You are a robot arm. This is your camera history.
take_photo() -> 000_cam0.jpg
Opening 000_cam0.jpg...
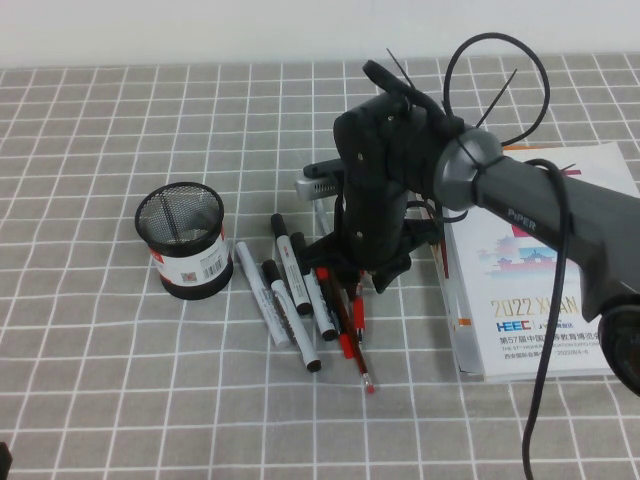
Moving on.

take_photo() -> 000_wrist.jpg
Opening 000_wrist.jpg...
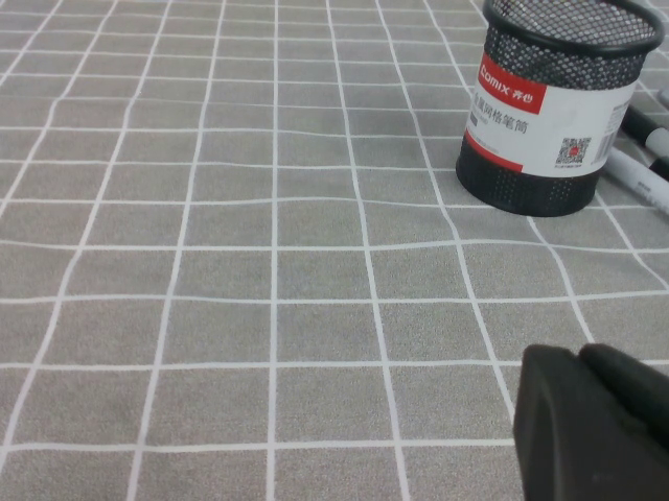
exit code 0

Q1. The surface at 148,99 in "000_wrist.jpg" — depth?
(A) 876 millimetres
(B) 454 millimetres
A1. B

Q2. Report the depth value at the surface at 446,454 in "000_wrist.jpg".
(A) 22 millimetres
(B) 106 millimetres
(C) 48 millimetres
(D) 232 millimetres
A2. D

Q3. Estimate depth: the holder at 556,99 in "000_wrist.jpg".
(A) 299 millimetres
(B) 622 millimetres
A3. A

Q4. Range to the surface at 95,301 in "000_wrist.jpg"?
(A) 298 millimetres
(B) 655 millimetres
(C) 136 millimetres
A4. A

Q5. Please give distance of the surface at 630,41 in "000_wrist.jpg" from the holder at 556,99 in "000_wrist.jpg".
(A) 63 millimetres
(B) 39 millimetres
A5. B

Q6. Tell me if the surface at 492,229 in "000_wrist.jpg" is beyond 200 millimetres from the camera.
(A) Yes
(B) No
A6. A

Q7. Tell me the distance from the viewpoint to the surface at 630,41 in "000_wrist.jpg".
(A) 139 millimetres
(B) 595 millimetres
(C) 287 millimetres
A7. C

